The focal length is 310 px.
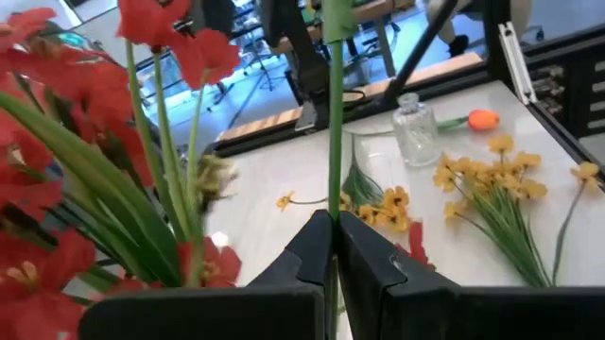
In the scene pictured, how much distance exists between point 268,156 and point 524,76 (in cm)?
53.5

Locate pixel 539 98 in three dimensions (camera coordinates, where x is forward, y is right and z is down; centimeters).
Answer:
(60.5, 46.6, -14.9)

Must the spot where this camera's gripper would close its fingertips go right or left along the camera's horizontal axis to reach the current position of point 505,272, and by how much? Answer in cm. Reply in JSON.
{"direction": "right", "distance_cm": 20.3}

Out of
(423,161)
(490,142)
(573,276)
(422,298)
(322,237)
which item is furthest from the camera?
(423,161)

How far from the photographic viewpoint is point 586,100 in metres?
0.58

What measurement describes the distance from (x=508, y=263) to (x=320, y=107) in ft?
1.64

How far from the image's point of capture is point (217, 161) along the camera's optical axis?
32.97 inches

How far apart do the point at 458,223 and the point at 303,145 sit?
16.11 inches

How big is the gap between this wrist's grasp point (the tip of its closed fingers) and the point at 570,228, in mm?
349

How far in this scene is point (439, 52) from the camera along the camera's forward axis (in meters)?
2.69

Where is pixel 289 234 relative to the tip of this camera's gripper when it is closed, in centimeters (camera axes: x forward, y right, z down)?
(39.6, -3.6, 8.2)

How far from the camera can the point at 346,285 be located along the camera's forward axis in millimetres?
88

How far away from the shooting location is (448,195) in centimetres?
42.8

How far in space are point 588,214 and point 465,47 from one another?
254.7 cm

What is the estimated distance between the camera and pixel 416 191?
0.46m

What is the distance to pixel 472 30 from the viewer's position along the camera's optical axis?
2.38m

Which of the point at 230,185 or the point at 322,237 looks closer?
the point at 322,237

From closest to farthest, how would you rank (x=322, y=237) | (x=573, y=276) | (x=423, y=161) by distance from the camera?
(x=322, y=237)
(x=573, y=276)
(x=423, y=161)

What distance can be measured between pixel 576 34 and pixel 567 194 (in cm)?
41.3

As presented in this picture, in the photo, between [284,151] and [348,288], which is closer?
[348,288]

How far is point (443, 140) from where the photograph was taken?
51.8cm

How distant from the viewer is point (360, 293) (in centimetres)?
7.4

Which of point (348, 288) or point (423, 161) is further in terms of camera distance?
point (423, 161)

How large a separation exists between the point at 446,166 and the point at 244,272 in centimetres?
33.4

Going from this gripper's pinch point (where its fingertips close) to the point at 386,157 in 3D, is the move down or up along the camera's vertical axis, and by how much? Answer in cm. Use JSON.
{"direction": "up", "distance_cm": 4.8}

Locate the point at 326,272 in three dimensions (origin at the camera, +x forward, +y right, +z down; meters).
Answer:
(0.066, 0.005, 0.022)

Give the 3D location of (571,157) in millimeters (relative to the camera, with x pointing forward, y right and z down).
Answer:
(388, 340, -20)
